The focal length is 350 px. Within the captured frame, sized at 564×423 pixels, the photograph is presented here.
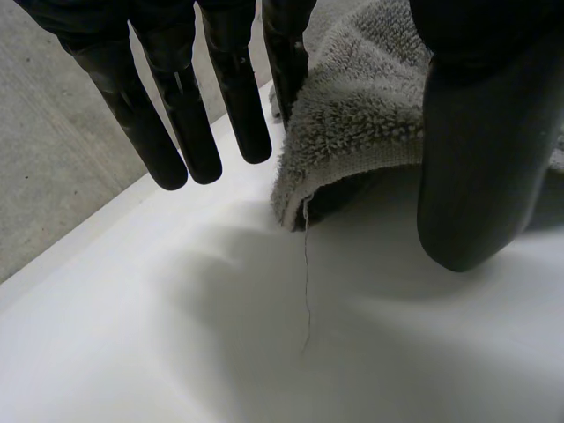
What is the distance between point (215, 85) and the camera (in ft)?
2.00

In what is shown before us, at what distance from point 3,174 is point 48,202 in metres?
0.06

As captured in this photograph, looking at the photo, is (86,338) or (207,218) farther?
(207,218)

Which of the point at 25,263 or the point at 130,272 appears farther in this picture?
the point at 25,263

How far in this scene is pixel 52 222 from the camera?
0.47 meters

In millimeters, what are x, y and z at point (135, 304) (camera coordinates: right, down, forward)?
(-97, 59, 227)

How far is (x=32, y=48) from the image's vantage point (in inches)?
17.40

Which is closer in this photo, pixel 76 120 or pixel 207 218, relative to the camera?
pixel 207 218

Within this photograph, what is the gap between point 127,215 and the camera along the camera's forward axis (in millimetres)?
376

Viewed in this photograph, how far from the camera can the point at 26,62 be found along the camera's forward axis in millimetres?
439

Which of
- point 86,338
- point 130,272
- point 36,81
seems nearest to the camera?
point 86,338

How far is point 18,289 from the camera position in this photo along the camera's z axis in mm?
343

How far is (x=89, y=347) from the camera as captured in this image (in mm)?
208

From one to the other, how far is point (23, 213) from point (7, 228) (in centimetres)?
2.5

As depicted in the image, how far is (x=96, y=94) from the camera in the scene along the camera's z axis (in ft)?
1.61

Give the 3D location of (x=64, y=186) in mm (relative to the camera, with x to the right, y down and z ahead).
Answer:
(-300, -39, 473)

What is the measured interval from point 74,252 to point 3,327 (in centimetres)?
10.0

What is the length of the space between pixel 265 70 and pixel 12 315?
1.855 feet

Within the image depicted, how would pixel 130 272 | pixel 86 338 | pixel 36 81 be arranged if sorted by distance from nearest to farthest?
pixel 86 338
pixel 130 272
pixel 36 81

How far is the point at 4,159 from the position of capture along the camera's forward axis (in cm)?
43.1

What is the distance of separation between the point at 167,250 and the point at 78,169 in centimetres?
30.7

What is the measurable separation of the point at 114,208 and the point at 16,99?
18.6 centimetres

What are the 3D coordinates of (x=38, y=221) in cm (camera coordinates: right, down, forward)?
(-32.5, 1.0, 45.5)
